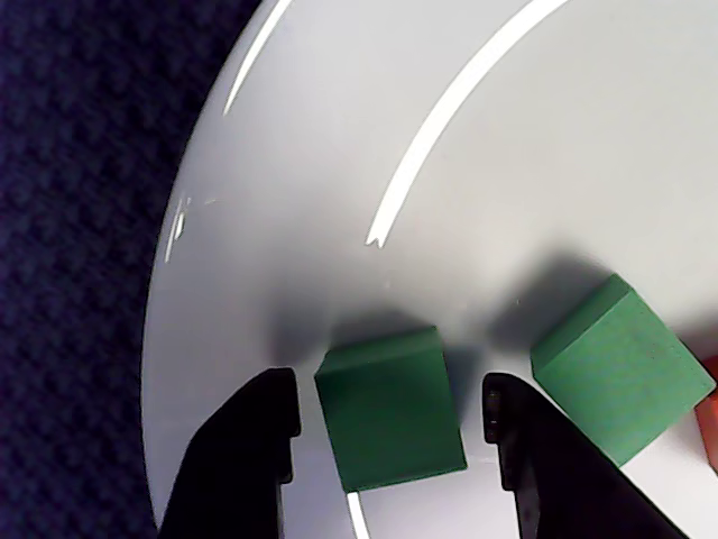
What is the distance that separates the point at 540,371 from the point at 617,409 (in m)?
0.015

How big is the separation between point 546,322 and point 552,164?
0.027 meters

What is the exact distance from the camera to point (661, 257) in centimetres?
9.9

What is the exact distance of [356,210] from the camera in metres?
0.102

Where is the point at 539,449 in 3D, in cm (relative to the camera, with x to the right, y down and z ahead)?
(1.9, 2.6, 8.3)

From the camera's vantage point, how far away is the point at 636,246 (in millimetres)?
99

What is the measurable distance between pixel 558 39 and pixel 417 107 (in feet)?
0.090

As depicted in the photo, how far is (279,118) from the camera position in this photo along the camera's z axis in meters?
0.100

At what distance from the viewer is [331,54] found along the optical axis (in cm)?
9.9

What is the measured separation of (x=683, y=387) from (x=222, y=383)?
8.1cm

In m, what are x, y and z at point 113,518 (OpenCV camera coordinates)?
(-0.065, 0.057, 0.112)

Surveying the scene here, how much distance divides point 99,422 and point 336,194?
7.0 cm

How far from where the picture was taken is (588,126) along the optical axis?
0.098 metres

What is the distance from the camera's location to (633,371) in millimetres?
92

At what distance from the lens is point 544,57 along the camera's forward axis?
0.321 feet

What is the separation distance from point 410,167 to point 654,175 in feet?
0.139

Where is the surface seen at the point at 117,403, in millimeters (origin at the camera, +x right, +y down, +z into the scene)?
(-59, 28, 111)

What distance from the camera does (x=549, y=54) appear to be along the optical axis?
0.320 ft
